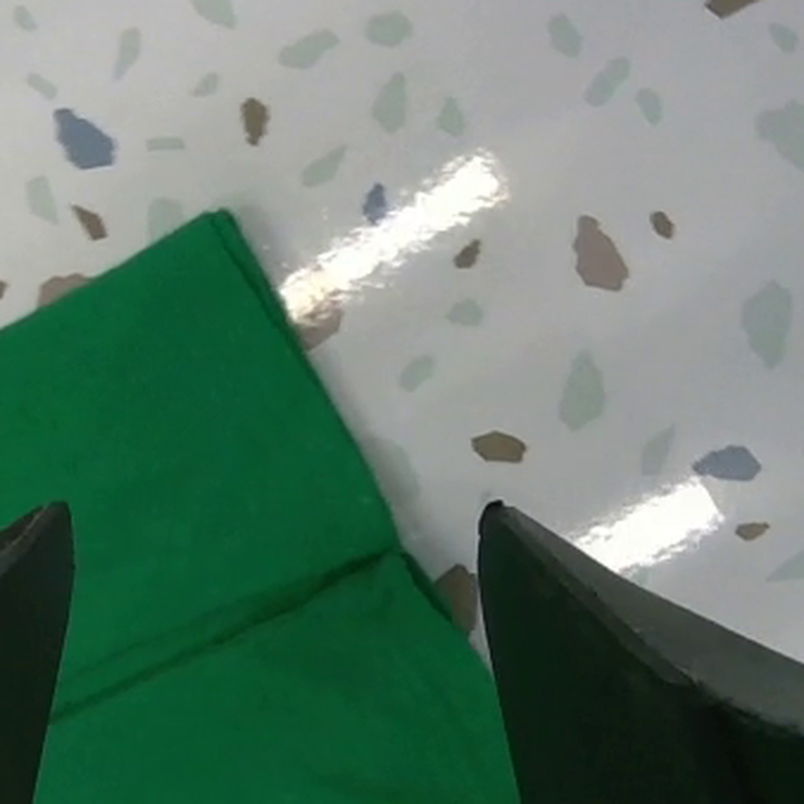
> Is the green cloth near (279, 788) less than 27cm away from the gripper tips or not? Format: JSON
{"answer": true}
